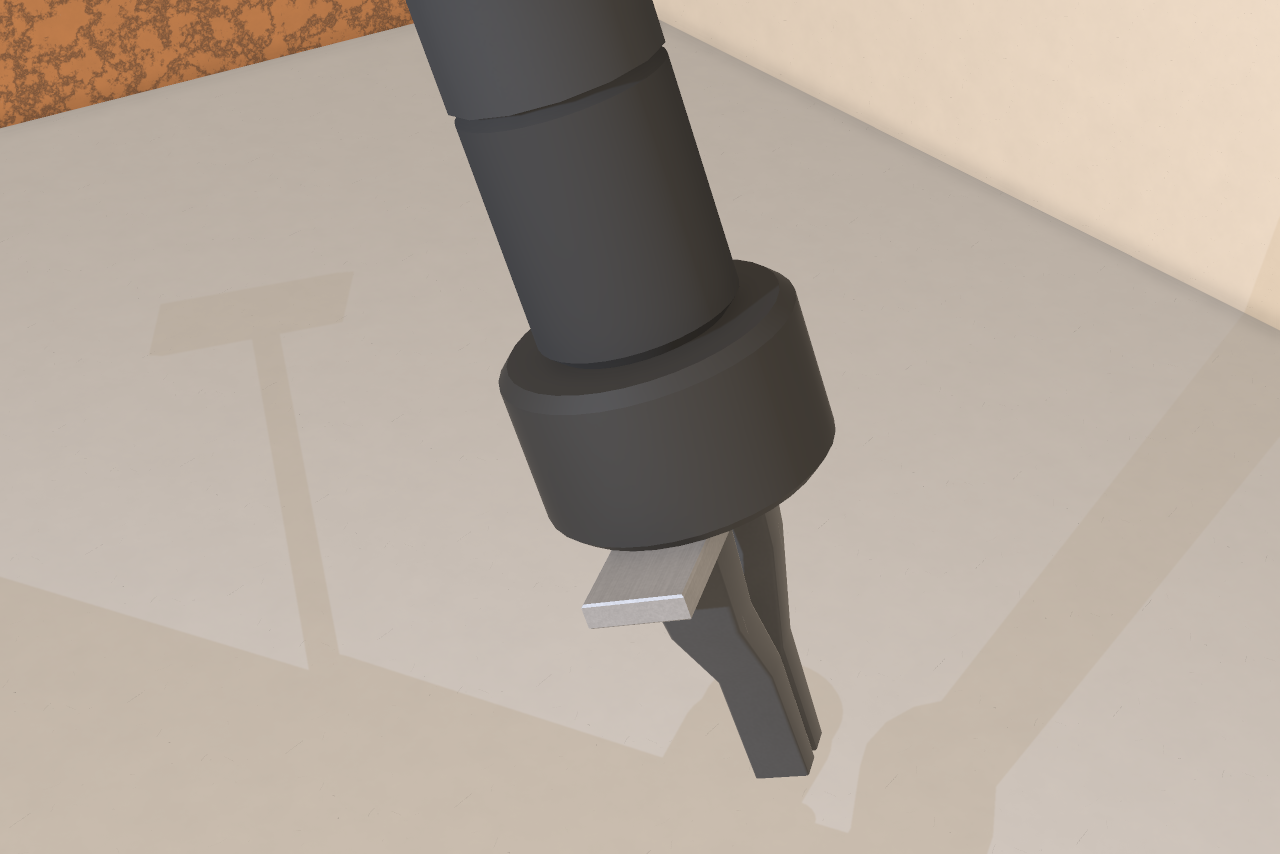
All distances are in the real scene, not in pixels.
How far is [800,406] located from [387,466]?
245.0 cm

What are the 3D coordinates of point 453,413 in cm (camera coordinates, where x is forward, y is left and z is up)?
(291.2, 29.6, 2.1)

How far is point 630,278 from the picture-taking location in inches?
14.09

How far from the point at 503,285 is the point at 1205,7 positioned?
4.210ft

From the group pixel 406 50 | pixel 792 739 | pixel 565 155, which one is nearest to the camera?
pixel 565 155

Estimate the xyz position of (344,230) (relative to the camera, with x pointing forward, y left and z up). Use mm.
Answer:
(3414, 550, 366)

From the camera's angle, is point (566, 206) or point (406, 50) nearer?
point (566, 206)

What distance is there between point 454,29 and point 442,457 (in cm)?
248.8

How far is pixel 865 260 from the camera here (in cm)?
335.0

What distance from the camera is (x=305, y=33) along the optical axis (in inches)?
161.26

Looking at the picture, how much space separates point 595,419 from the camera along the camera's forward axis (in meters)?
0.36

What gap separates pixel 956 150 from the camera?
3655 mm

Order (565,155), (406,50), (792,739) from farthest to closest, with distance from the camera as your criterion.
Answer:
1. (406,50)
2. (792,739)
3. (565,155)

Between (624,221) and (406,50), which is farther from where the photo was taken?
(406,50)

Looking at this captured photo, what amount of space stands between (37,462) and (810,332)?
4.180 ft

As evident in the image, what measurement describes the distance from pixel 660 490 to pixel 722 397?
0.075 ft

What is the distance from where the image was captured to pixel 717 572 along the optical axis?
383 millimetres

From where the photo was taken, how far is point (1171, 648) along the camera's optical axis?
2467 mm

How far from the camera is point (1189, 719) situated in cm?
235.2

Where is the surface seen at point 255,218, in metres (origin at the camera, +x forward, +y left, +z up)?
(3.448, 0.723, 0.392)

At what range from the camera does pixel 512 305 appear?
3195mm

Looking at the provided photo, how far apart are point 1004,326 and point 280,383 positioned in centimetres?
123.0

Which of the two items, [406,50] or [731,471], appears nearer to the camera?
[731,471]
